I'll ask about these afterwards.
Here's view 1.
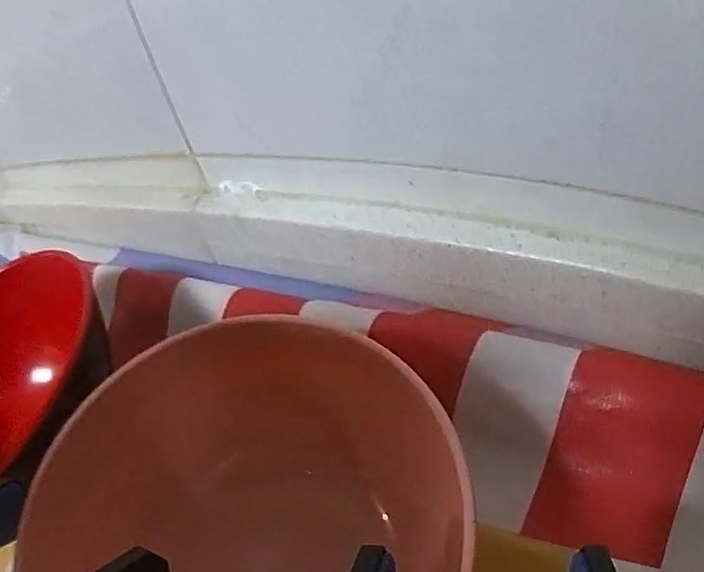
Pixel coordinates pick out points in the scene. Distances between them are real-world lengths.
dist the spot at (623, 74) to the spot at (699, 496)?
12.0 centimeters
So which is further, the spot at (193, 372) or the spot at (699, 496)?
the spot at (193, 372)
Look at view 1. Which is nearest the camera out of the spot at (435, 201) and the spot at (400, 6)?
the spot at (400, 6)
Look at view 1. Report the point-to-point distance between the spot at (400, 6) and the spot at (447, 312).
10.1 centimeters
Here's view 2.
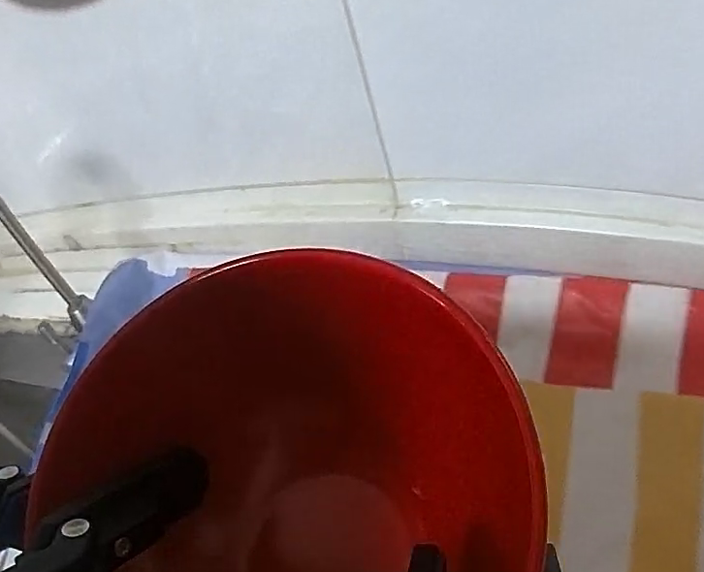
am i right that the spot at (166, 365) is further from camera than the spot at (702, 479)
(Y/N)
N
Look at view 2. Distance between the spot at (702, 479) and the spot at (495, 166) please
19.2 centimeters
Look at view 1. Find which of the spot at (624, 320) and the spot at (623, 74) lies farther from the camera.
the spot at (624, 320)
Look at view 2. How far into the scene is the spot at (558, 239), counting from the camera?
31.0 centimeters
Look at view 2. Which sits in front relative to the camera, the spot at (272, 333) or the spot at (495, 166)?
the spot at (272, 333)
